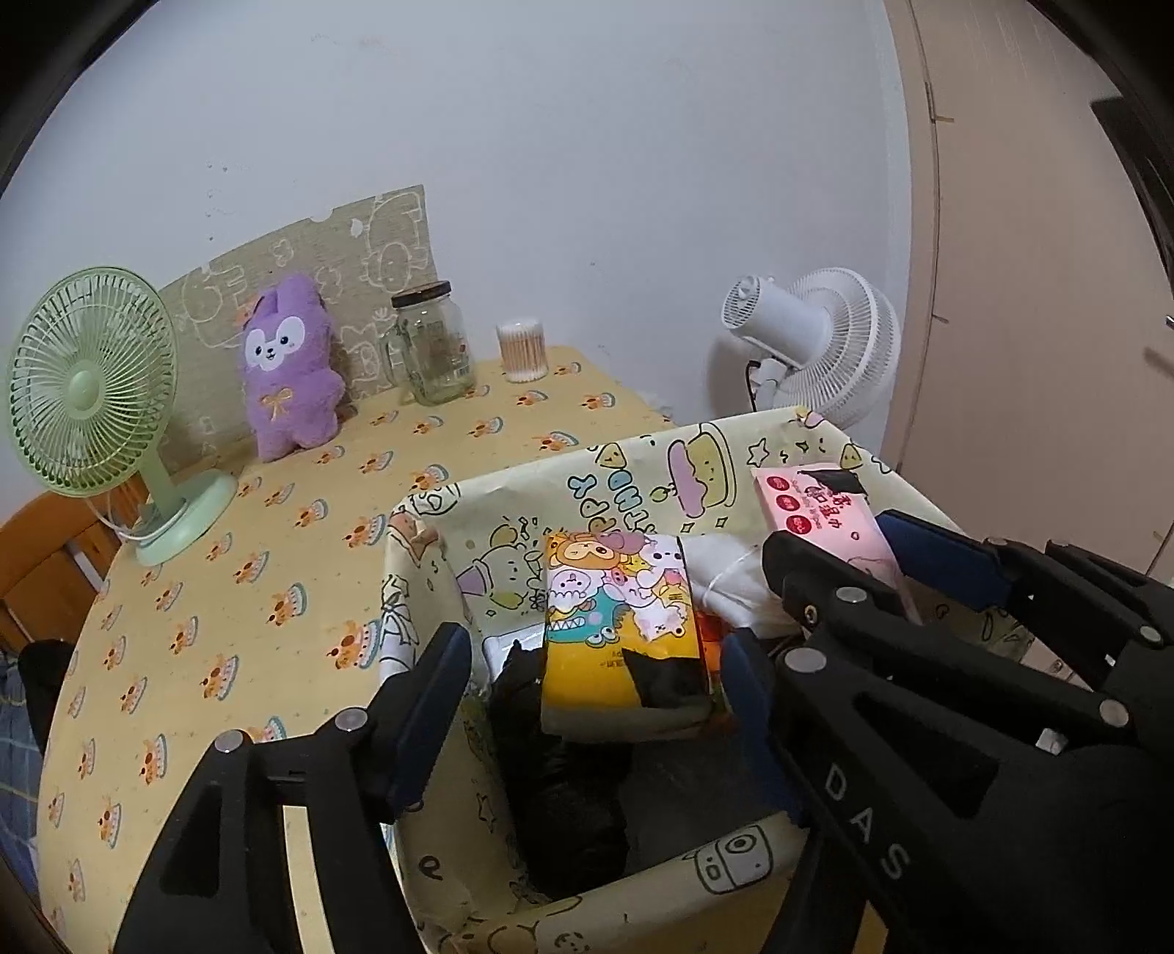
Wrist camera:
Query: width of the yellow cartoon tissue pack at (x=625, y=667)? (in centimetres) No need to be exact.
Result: 5
